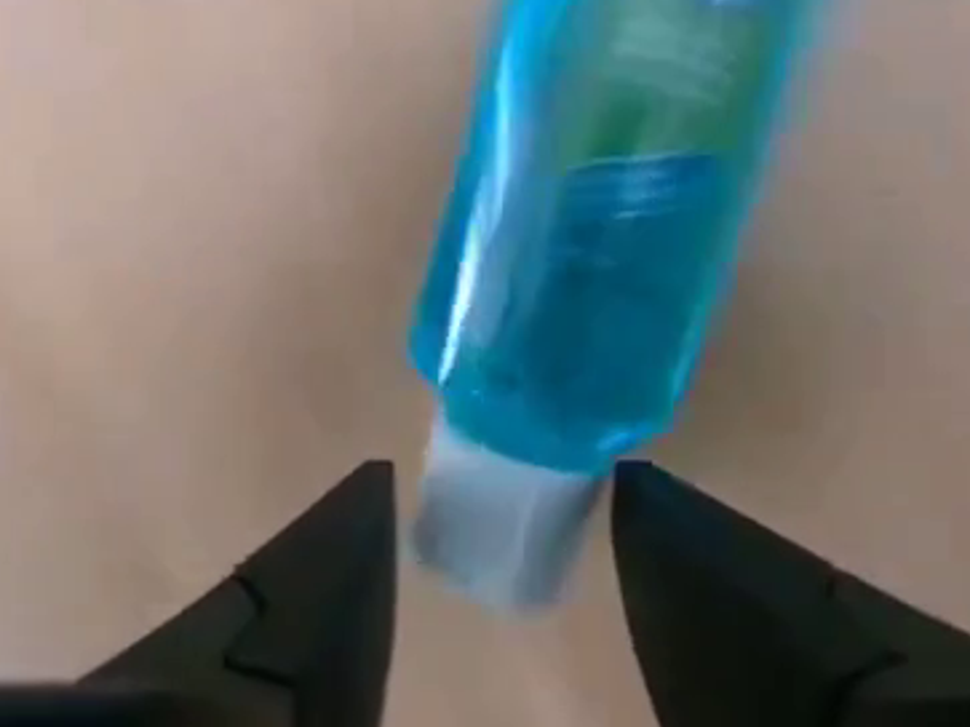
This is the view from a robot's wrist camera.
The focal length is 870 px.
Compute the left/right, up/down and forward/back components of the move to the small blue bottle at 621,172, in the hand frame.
Right 9 mm, up 42 mm and back 6 mm
